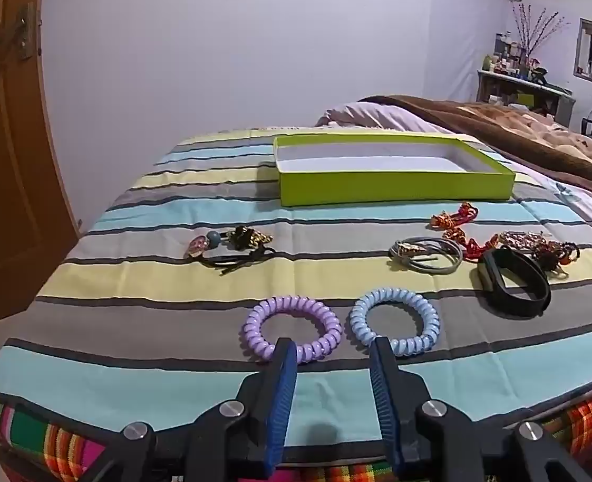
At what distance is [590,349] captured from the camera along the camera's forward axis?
14.0 centimetres

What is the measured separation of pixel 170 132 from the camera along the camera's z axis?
1.262 m

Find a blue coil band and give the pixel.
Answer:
[394, 322]

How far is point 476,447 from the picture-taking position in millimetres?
54

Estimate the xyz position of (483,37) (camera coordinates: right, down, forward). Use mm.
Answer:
(1412, -1668, 1879)

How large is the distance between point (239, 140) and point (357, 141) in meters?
0.218

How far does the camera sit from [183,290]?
21.9cm

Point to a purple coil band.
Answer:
(291, 327)

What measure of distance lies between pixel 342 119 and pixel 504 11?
2.524 meters

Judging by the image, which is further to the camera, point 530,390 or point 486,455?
point 530,390

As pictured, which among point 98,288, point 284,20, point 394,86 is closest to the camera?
point 98,288

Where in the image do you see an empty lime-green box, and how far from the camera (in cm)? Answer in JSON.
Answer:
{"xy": [395, 191], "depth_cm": 31.7}

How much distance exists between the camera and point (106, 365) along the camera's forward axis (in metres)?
0.160

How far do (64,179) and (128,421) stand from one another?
1.367m

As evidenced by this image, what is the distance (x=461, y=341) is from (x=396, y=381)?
10.5 centimetres

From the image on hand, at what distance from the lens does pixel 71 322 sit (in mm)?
190

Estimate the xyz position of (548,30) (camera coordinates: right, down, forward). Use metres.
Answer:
(1.976, -1.819, 1.620)

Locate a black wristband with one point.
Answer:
[513, 284]

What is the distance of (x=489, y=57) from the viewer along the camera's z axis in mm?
1977

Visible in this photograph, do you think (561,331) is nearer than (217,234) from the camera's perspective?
Yes

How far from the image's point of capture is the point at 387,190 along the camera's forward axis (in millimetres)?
315
